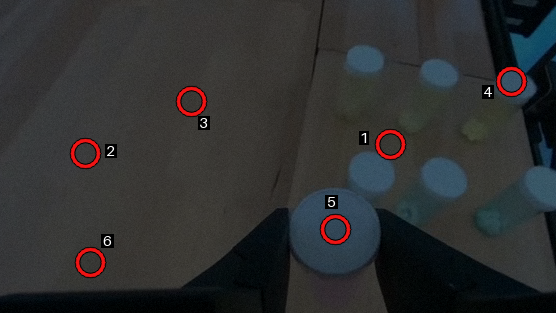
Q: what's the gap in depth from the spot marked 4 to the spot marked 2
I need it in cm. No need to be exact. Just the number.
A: 8
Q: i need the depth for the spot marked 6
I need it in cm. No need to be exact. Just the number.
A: 26
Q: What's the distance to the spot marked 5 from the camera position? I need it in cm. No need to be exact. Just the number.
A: 9
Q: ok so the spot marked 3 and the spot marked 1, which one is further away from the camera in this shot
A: spot marked 3
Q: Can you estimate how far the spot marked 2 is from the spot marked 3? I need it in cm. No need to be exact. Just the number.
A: 11
